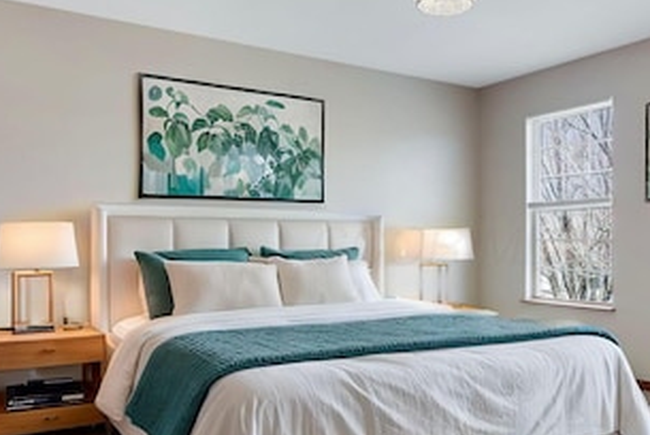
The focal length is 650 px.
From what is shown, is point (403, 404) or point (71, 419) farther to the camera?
point (71, 419)

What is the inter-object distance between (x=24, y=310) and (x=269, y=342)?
217cm

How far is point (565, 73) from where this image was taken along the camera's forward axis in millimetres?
4999

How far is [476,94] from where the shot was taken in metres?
5.90

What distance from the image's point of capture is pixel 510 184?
5527 mm

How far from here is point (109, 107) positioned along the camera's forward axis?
4499mm

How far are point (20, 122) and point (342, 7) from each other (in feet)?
6.61

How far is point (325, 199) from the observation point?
510 centimetres

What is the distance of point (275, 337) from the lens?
2789 mm

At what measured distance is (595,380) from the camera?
268 cm

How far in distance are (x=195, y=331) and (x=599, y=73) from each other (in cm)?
350

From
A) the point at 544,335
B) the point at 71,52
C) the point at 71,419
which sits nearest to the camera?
the point at 544,335

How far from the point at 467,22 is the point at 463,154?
180 centimetres

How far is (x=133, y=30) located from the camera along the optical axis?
180 inches

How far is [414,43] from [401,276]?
188 cm

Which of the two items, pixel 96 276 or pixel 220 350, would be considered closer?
pixel 220 350

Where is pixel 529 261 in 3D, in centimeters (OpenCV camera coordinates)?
(175, 37, 535)

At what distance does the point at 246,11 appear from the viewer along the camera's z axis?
4199mm

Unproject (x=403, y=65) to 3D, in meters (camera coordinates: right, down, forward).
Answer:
(0.65, -1.21, 5.24)

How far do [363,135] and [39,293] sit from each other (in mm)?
2494

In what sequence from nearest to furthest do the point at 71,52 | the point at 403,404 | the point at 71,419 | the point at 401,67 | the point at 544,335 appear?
the point at 403,404 < the point at 544,335 < the point at 71,419 < the point at 71,52 < the point at 401,67

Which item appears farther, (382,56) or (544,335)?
(382,56)

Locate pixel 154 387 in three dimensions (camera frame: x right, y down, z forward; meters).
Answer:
(-0.65, 0.68, 2.74)
